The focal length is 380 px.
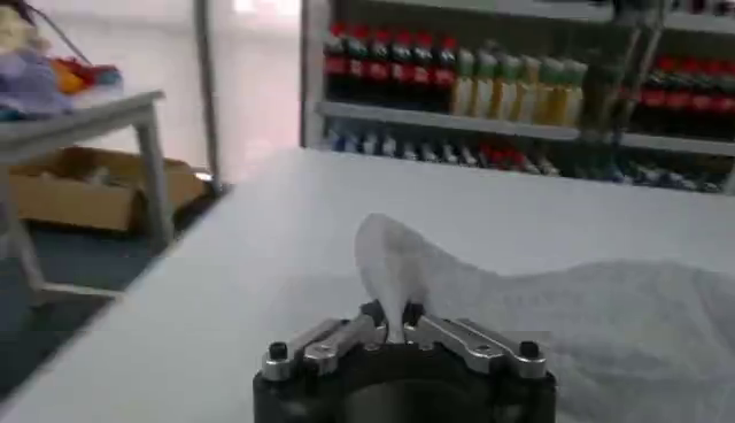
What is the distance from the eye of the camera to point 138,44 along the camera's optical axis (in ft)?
6.122

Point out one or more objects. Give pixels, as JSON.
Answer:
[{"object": "grey fabric", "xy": [551, 316]}]

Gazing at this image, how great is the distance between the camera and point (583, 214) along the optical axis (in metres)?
0.463

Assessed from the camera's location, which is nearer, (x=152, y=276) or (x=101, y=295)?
(x=152, y=276)

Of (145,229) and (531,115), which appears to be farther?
(145,229)

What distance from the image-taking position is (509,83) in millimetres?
1235

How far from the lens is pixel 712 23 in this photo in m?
1.121

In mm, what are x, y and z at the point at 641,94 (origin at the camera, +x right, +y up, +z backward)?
(886, 394, -1220)

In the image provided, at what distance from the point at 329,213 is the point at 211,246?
0.410ft

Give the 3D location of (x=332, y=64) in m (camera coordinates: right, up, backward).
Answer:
(-0.119, 0.497, -1.244)

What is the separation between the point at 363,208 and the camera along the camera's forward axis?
1.381ft

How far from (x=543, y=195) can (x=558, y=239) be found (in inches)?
4.86

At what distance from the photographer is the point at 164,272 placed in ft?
0.945

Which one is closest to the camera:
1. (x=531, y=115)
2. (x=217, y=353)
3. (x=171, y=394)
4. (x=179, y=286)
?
(x=171, y=394)

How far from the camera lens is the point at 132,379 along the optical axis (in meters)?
0.205

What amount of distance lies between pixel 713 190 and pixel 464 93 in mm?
934

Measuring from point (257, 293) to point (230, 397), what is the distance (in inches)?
3.42

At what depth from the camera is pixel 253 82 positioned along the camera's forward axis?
1.895 meters
